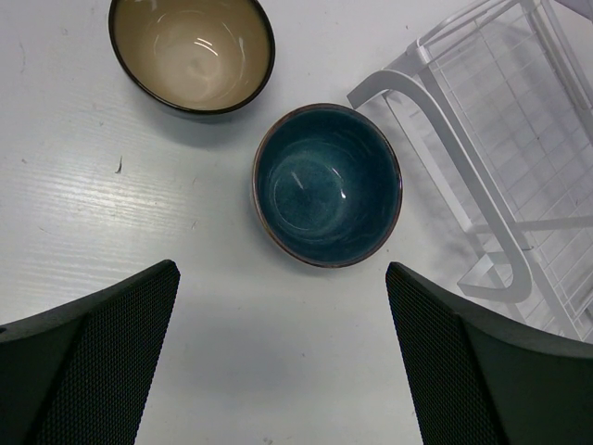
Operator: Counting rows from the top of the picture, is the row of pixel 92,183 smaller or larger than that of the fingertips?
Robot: smaller
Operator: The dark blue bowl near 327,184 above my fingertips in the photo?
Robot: yes
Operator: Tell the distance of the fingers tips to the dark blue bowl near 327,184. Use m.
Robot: 0.230 meters
